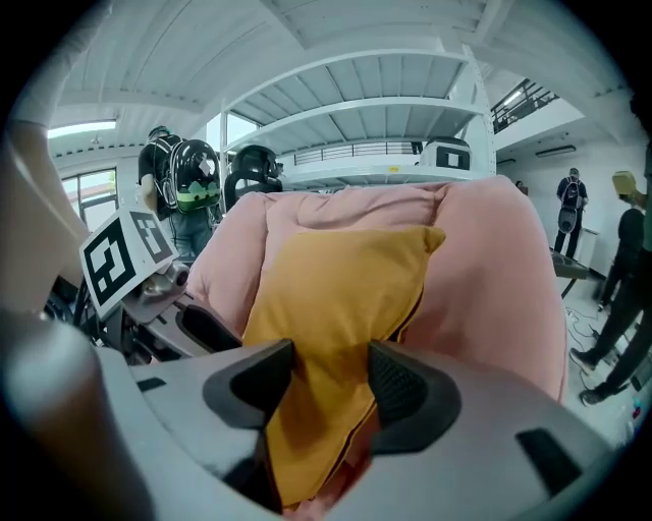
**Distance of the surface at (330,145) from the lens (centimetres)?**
129 centimetres.

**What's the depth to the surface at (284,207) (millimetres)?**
332 millimetres.

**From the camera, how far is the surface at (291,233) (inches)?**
12 inches.

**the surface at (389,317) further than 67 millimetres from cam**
Yep.

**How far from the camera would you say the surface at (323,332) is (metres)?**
0.09 metres.

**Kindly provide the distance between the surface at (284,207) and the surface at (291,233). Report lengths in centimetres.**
8 centimetres.

